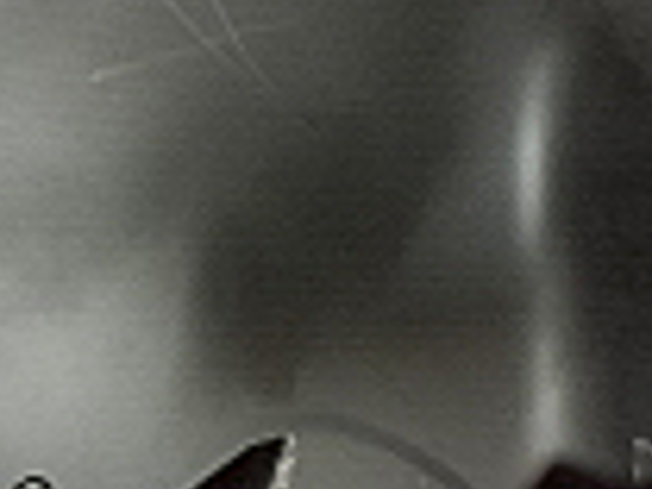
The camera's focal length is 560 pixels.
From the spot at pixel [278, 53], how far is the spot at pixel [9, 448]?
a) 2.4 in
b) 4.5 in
b)
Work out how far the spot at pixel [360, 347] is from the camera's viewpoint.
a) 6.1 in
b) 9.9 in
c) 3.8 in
a)
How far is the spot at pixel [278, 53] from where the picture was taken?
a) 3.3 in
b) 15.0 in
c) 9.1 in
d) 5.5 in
d)
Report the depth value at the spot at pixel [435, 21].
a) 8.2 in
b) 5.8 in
b)
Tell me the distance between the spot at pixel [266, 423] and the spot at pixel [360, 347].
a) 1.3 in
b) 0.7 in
a)
